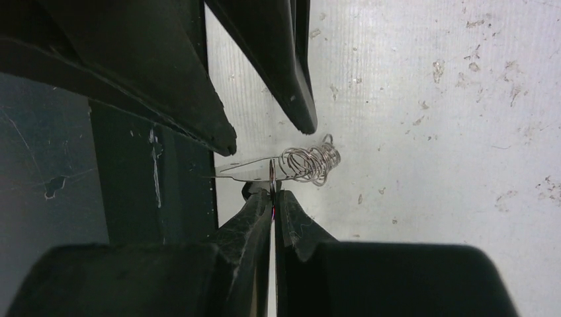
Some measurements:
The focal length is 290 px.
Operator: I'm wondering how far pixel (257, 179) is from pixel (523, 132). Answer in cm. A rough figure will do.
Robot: 27 centimetres
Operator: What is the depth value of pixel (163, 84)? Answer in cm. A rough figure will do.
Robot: 9 centimetres
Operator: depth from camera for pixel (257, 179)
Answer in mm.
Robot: 312 millimetres
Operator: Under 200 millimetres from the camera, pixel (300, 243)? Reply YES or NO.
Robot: YES
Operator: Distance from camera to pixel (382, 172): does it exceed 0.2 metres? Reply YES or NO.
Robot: YES
